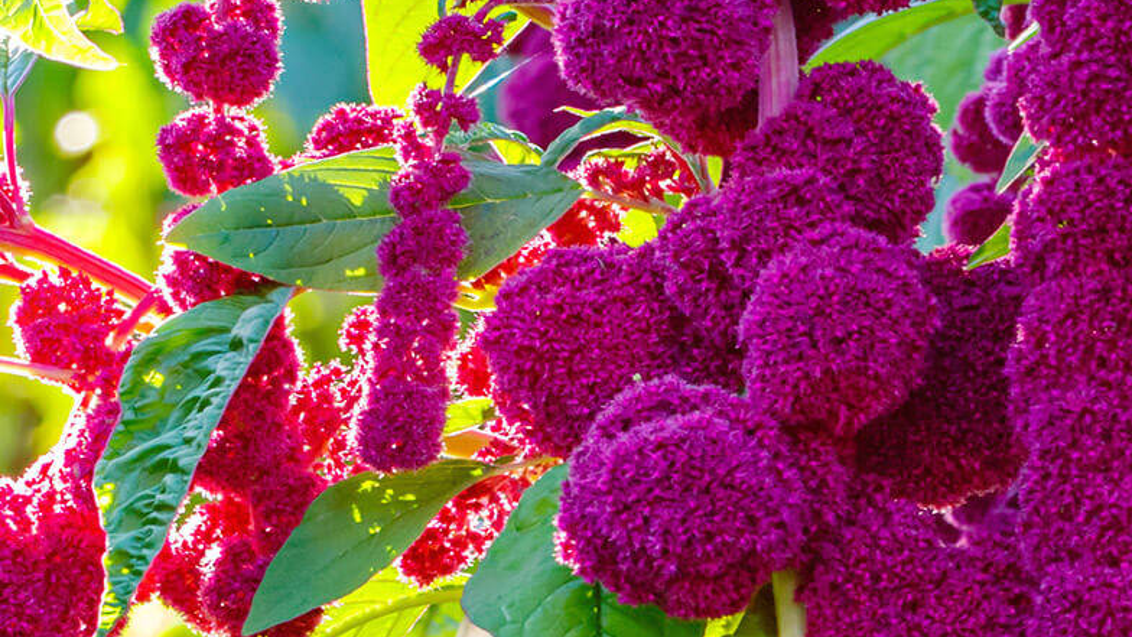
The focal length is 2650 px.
camera to the round flower puff located at (682, 501) distance pls

40.7cm

Please report the distance between the lens and the green leaf located at (360, 215).

49.0cm

What's the camera-distance offset of the surface at (399, 35) beyond the surface at (803, 461)?

15.5cm

Judging from the image, how far is the surface at (614, 52) from the round flower puff located at (682, 501)?

8.2cm

